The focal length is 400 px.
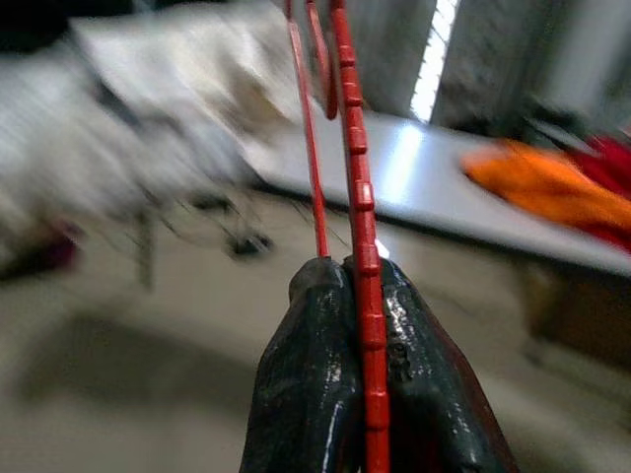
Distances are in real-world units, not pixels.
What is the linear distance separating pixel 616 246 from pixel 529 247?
0.128m

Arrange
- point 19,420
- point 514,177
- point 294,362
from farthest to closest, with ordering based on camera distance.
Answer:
point 19,420, point 514,177, point 294,362

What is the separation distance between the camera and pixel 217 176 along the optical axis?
1.334ft

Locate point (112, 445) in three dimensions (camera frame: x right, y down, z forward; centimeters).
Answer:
(-42.0, 44.3, 82.6)

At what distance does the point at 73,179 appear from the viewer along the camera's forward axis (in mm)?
406

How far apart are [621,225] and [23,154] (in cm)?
68.5

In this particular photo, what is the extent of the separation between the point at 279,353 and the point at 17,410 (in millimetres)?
1066

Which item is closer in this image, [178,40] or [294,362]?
[294,362]

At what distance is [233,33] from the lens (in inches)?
20.81

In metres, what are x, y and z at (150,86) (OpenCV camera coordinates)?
(-0.182, -0.162, 0.438)

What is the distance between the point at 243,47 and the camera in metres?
0.515

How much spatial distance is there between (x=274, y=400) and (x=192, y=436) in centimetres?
95.9

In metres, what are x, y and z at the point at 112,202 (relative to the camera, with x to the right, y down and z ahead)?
(-0.203, -0.030, 0.399)

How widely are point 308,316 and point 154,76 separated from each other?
0.462 m

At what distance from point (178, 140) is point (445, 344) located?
39.6 cm

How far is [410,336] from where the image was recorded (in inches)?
2.57

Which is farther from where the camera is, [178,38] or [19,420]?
[19,420]

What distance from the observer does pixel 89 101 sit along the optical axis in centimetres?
43.6

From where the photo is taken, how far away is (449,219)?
1.665 ft

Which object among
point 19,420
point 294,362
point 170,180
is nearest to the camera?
point 294,362

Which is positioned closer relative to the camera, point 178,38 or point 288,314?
point 288,314

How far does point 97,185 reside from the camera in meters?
0.400

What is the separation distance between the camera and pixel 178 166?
0.402 m
